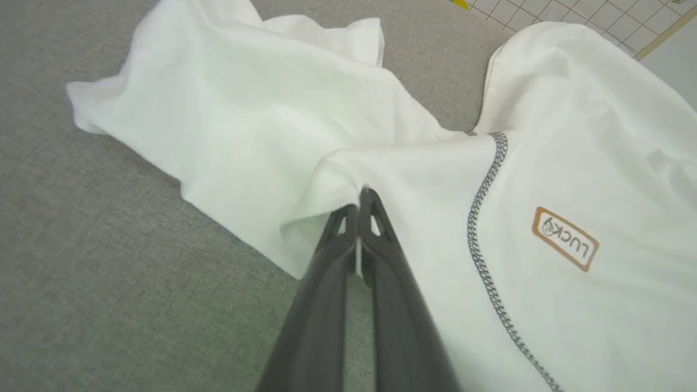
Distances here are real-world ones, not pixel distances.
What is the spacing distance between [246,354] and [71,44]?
19.5 centimetres

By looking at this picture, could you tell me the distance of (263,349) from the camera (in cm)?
12.1

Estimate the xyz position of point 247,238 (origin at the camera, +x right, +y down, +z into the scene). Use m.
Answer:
(-0.046, 0.019, 0.136)

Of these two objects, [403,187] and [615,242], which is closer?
[403,187]

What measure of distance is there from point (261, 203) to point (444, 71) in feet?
0.576

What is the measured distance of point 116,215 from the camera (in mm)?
126

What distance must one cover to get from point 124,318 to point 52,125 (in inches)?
3.98

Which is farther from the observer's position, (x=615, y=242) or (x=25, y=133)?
(x=615, y=242)

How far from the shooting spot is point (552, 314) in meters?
0.156

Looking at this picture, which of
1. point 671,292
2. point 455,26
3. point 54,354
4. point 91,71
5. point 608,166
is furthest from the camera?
point 455,26

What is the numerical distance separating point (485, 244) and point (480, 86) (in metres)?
0.137

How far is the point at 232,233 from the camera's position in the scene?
136 millimetres

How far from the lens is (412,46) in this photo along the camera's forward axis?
23.1 centimetres

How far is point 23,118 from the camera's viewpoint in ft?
0.432

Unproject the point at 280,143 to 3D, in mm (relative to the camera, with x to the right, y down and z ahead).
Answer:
(-34, -27, 149)

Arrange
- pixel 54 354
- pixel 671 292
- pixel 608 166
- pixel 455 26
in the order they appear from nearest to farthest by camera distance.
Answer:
pixel 54 354 → pixel 671 292 → pixel 608 166 → pixel 455 26

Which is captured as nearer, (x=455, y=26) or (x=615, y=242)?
(x=615, y=242)

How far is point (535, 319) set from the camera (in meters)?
0.152

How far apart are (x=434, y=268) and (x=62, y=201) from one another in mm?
168

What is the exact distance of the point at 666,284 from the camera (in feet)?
0.601

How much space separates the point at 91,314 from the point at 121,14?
18.0cm

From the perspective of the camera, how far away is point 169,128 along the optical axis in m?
0.137

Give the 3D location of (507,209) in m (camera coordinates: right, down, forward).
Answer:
(0.094, 0.008, 0.174)
